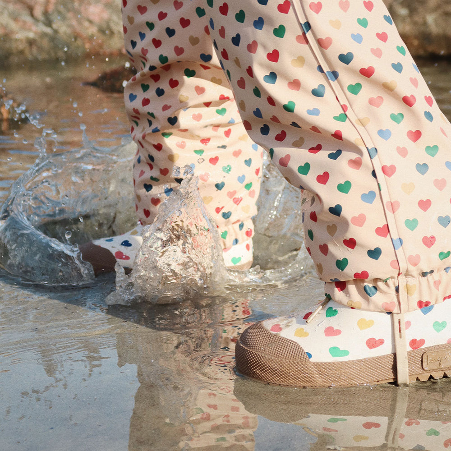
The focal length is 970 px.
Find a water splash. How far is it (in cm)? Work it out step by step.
Pixel: (175, 254)
Edge pixels: (146, 300), (204, 207)
Apparent span = sqrt((204 - 146)**2 + (300 - 207)**2) = 110 px
Real span ~ 9.5 cm
Depth = focal length * real span / apparent span = 970 * 9.5 / 110 = 83.8 cm
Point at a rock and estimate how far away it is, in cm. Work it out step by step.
Pixel: (113, 79)
Edge pixels: (84, 84), (135, 71)
Apparent span = sqrt((135 - 84)**2 + (84 - 71)**2) = 53 px
Real span ~ 10.0 cm
Depth = focal length * real span / apparent span = 970 * 10.0 / 53 = 183.0 cm
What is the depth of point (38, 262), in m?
0.88
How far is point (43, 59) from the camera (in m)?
2.11
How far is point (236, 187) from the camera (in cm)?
86.1
